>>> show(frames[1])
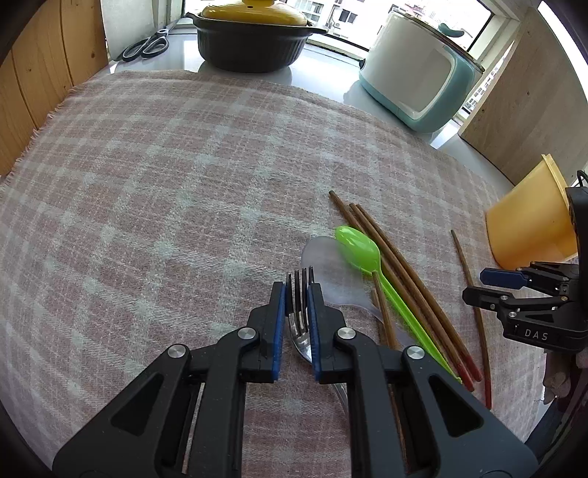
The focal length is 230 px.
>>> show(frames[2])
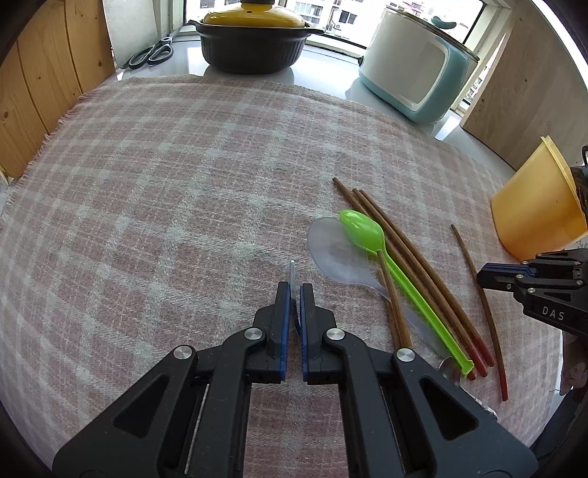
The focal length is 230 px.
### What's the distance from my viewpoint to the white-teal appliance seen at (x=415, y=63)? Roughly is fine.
20 cm

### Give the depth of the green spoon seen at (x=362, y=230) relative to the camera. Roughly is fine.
16 cm

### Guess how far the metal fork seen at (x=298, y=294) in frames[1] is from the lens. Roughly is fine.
12 cm

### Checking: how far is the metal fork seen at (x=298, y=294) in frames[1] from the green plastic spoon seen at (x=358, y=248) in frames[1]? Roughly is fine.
6 cm

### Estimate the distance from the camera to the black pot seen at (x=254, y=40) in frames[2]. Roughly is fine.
19 cm

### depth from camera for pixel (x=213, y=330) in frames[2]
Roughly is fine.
12 cm

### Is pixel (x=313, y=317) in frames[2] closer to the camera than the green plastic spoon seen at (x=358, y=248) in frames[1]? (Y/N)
Y

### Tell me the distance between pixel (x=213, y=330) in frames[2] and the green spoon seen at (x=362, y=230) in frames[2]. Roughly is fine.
12 cm

